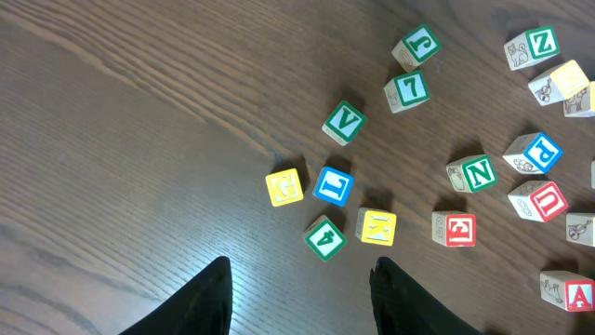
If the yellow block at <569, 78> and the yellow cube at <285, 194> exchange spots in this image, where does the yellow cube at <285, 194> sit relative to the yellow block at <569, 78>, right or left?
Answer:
right
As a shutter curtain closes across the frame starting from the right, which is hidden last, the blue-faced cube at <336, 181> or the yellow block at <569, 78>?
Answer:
the blue-faced cube
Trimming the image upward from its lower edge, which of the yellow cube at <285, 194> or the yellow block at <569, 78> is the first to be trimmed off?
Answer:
the yellow cube
